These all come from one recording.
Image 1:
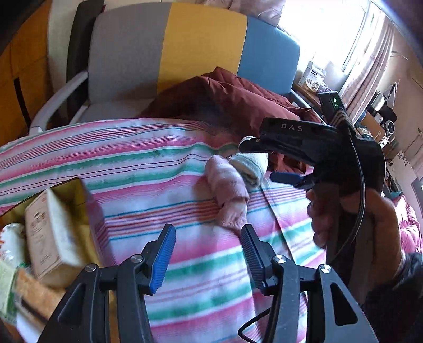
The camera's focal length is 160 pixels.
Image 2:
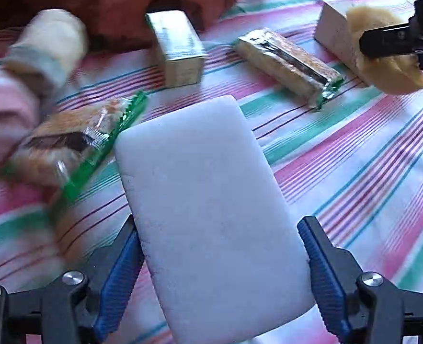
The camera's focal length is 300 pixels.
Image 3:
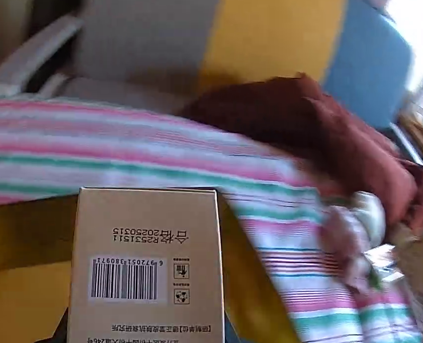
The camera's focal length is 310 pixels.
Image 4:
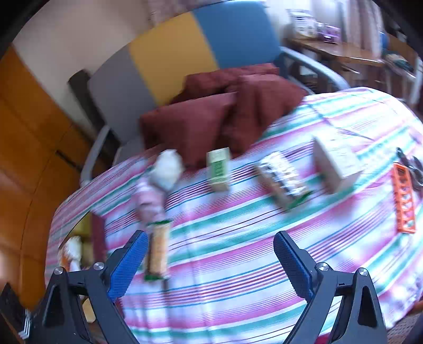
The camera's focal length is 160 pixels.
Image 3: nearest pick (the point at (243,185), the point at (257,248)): the point at (257,248)
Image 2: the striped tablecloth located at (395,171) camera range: 20.7 centimetres
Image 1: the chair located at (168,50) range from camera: 51.1 centimetres
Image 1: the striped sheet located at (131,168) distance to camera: 22.9 centimetres
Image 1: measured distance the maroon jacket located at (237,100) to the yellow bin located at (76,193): 30.0 centimetres
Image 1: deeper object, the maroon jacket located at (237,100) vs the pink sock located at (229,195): the maroon jacket
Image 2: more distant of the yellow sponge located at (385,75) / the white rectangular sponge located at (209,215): the yellow sponge
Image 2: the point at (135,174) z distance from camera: 10.7 centimetres
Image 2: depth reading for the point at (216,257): 9.8 centimetres
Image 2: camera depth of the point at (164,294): 9.6 centimetres
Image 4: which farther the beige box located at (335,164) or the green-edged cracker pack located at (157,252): the green-edged cracker pack
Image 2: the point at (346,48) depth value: 27.6 centimetres
